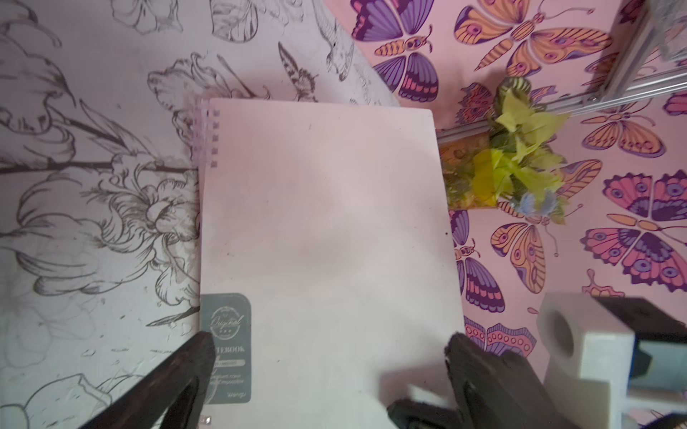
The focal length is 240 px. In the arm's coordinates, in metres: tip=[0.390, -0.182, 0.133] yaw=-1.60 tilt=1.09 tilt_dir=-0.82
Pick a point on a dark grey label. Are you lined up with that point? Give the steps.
Dark grey label: at (225, 309)
Spot straight below the gripper: (190, 312)
Error right in the image ≈ 0.014 m
Error up in the image ≈ 0.002 m
Image right, in the arm's axes = (cos(yaw), sin(yaw)) = (cos(-1.60), sin(-1.60)) = (-0.029, -1.000)
Image up, in the arm's axes = (-sin(yaw), cos(yaw)) = (1.000, -0.029)
Move = error right * image right + error up * image up = 0.014 * (-0.029, -1.000) + 0.002 * (1.000, -0.029) = (0.002, -0.014) m
Goal = tip + move = (0.390, -0.182) + (0.002, -0.014) = (0.392, -0.196) m
Length of the move = sqrt(0.002^2 + (-0.014)^2) = 0.014 m
Lined up (within 0.02 m)? 0.014 < 0.02, so yes
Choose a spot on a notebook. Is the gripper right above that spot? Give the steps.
Notebook: at (332, 311)
Spot straight below the gripper: (190, 312)
Error right in the image ≈ 0.064 m
Error up in the image ≈ -0.001 m
Image right, in the arm's axes = (cos(yaw), sin(yaw)) = (cos(-1.60), sin(-1.60)) = (-0.029, -1.000)
Image up, in the arm's axes = (-sin(yaw), cos(yaw)) = (1.000, -0.029)
Move = error right * image right + error up * image up = 0.064 * (-0.029, -1.000) + (-0.001) * (1.000, -0.029) = (-0.003, -0.064) m
Goal = tip + move = (0.390, -0.182) + (-0.003, -0.064) = (0.387, -0.246) m
Length of the move = sqrt((-0.003)^2 + (-0.064)^2) = 0.064 m
Lined up (within 0.02 m)? 0.064 >= 0.02, so no
